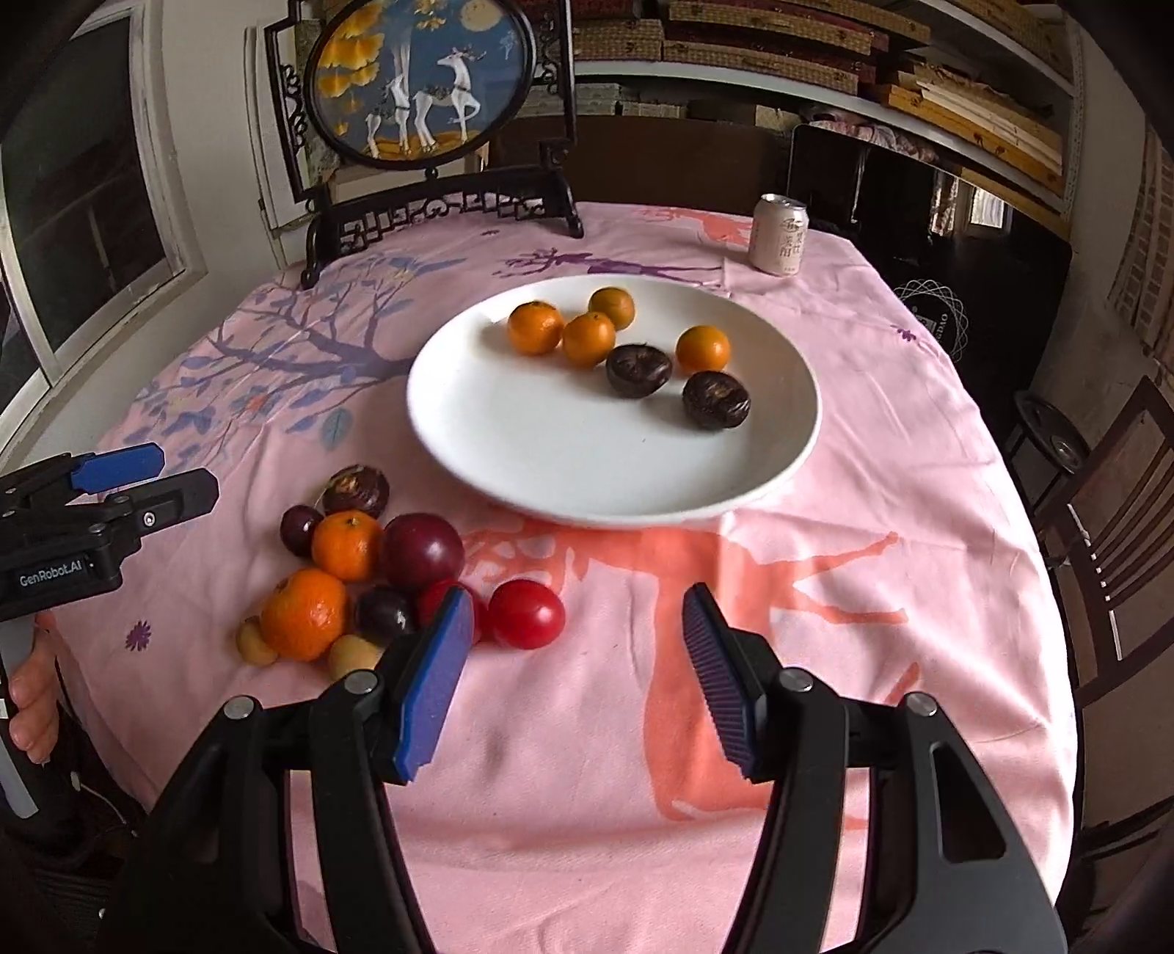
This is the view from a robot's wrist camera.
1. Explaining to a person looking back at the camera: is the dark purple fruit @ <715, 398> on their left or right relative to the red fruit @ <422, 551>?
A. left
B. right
A
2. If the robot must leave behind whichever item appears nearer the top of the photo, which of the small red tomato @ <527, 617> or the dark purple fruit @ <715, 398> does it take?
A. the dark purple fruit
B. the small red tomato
B
